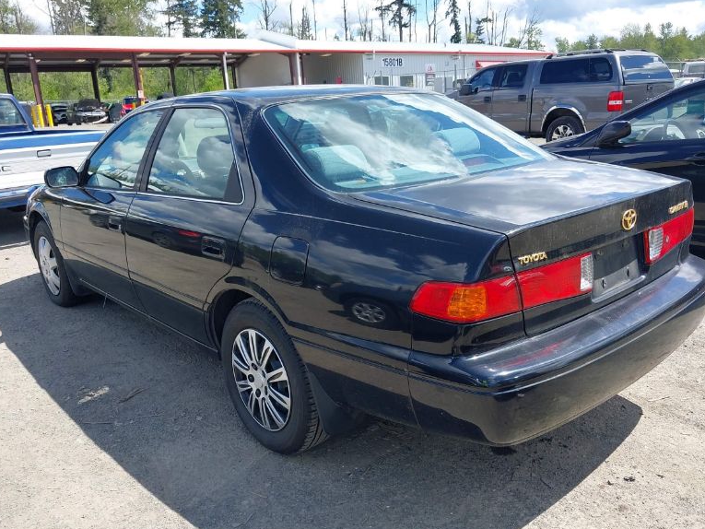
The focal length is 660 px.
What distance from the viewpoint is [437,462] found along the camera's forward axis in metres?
3.05

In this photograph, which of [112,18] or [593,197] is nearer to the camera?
[593,197]

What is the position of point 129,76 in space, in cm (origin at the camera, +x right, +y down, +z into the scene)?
(-1929, -1630, 5719)

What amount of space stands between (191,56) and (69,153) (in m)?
30.9

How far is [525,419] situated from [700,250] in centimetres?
446

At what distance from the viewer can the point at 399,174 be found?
3075mm

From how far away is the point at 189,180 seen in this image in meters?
3.61

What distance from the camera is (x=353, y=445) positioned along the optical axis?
10.7 feet

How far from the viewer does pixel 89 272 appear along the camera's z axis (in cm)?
478

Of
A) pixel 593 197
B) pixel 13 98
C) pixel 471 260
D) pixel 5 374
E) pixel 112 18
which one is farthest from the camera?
pixel 112 18

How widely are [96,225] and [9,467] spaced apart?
1.74 m

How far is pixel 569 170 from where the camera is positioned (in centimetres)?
324

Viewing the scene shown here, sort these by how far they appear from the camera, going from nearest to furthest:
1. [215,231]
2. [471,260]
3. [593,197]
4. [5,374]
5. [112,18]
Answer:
[471,260] < [593,197] < [215,231] < [5,374] < [112,18]

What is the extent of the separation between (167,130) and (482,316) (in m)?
2.46

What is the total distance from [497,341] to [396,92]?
6.43 feet

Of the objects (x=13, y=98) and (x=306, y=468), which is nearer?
(x=306, y=468)

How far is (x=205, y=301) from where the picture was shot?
342 cm

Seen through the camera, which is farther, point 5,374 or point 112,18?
point 112,18

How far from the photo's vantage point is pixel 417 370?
2.37m

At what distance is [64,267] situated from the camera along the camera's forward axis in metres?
5.32

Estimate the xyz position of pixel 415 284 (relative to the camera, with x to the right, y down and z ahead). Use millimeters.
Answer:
(226, 72, 2360)

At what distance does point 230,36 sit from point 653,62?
226 feet

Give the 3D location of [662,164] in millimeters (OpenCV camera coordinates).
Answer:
(2643, -853, 5569)
